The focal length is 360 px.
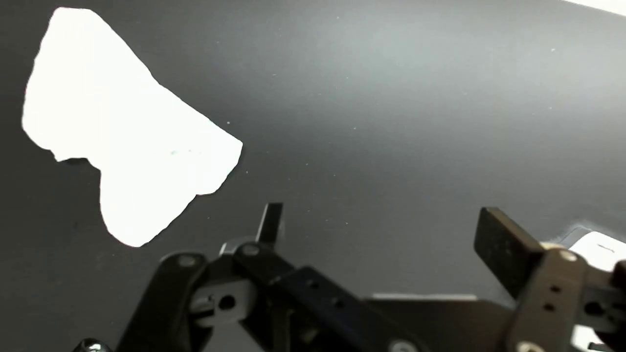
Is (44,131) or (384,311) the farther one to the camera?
(44,131)

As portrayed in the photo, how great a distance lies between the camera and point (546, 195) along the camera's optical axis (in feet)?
1.476

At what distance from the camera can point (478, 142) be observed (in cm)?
43.3

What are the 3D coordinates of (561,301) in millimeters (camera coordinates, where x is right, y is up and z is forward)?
(60, -30, 87)

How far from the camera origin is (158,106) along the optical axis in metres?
0.396

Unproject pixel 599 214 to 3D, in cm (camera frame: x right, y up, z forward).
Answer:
(36.5, -4.7, 46.2)

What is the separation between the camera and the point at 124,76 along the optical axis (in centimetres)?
38.7

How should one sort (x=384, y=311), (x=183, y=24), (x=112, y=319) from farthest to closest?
(x=112, y=319) > (x=183, y=24) > (x=384, y=311)

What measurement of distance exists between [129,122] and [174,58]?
0.087m

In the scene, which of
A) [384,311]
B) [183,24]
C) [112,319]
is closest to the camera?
[384,311]

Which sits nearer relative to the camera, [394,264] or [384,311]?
[384,311]

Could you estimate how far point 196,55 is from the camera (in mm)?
390

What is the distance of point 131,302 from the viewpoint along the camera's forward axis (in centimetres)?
43.4

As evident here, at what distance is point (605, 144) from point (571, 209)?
0.090m

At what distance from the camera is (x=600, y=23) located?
0.419 metres

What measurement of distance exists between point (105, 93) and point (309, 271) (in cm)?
38.5

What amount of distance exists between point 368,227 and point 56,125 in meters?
0.369

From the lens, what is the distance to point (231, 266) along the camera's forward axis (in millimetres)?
113

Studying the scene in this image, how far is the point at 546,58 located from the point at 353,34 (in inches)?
9.07

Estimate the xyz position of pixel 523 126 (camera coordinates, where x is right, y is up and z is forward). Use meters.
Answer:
(0.251, 0.062, 0.434)

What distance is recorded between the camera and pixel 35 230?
1.345ft

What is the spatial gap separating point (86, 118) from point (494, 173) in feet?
1.562
